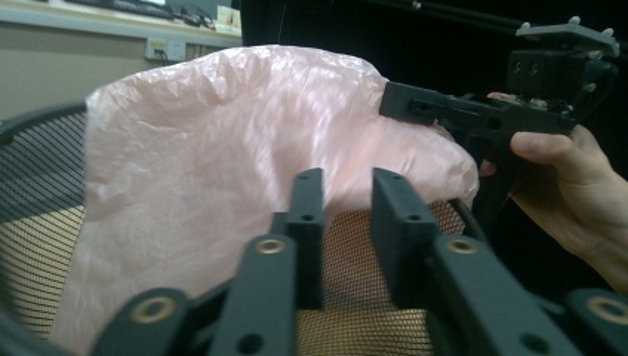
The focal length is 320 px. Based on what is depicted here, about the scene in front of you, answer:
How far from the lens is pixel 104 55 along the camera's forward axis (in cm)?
130.4

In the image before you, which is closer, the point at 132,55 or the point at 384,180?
the point at 384,180

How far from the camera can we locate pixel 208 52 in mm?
1616

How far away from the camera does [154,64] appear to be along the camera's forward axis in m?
1.46

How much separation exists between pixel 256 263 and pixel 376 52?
1.39 metres

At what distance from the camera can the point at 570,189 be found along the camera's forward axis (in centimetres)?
21.8

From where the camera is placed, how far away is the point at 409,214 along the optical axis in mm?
83

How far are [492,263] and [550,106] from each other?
0.21 m

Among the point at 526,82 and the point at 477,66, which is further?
the point at 477,66

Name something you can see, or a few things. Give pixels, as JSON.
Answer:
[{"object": "bag", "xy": [222, 162]}]

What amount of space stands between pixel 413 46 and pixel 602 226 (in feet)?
3.70

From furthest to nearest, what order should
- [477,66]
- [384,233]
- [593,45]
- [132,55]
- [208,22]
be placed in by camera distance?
[208,22], [132,55], [477,66], [593,45], [384,233]

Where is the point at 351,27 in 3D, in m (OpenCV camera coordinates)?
(0.165, -0.644, 1.375)

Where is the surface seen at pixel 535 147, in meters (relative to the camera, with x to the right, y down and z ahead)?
(0.145, -0.019, 0.207)

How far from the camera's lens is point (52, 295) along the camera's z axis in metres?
0.36

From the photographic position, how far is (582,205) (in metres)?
0.22

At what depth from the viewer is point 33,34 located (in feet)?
3.70

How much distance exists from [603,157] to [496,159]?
65mm
